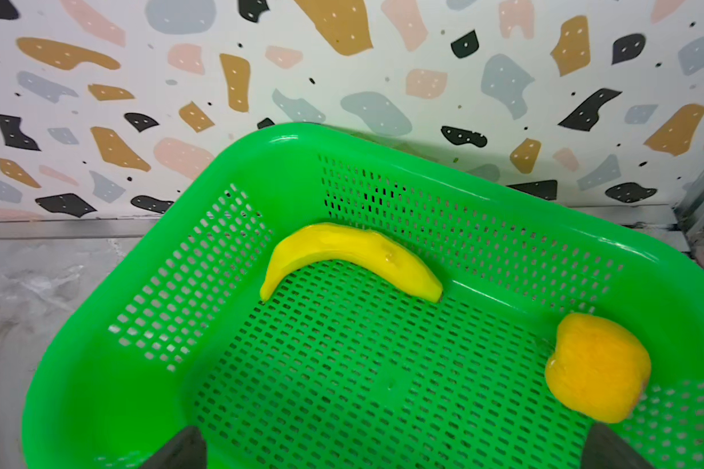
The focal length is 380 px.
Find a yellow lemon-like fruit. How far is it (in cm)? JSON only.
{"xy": [599, 365], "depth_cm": 24.0}
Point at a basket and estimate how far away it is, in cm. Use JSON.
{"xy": [393, 438], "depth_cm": 27.7}
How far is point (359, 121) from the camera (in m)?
0.320
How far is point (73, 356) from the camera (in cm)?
23.4
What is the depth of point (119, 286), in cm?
25.7
